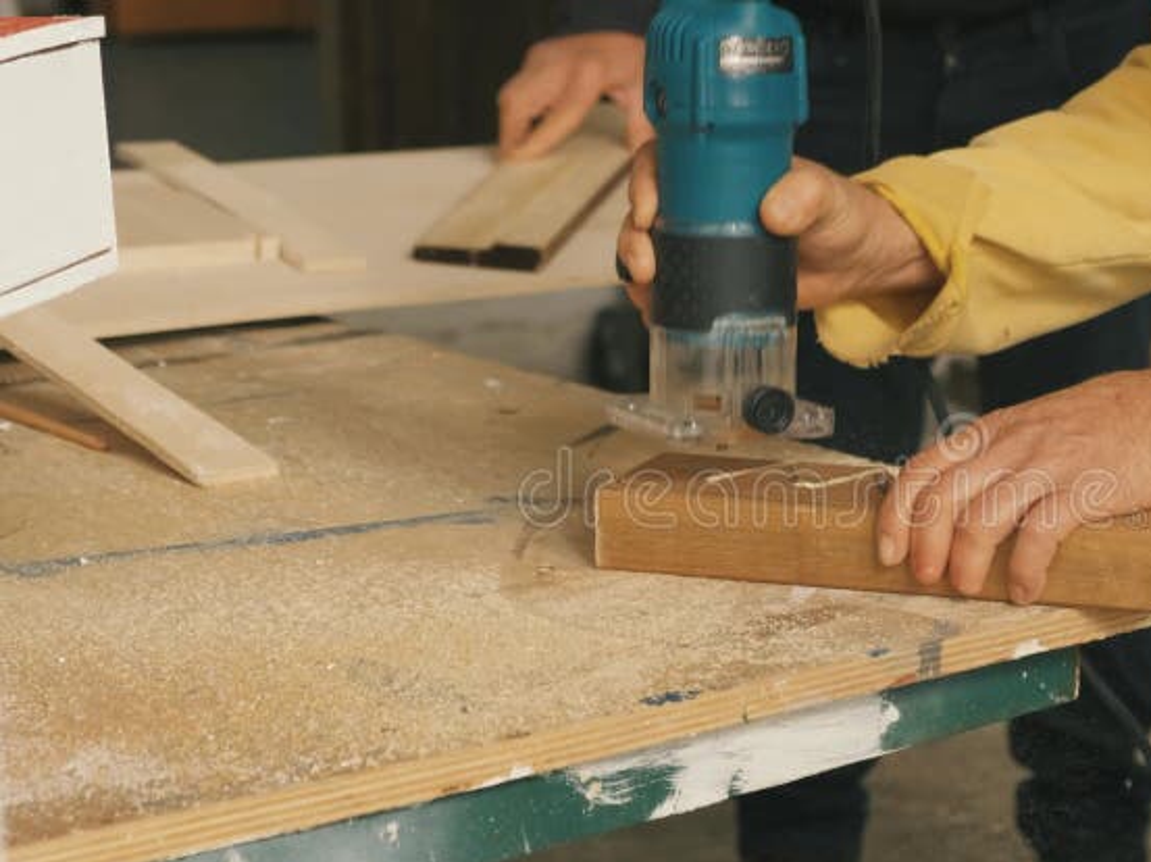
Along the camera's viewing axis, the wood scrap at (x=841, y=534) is 148 cm out.
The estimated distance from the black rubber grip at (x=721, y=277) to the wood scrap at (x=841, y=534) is 13 cm.
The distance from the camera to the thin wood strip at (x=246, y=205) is 221 cm.
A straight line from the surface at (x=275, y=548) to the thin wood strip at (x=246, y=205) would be 73 cm long.
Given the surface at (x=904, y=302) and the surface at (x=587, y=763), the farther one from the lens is the surface at (x=904, y=302).
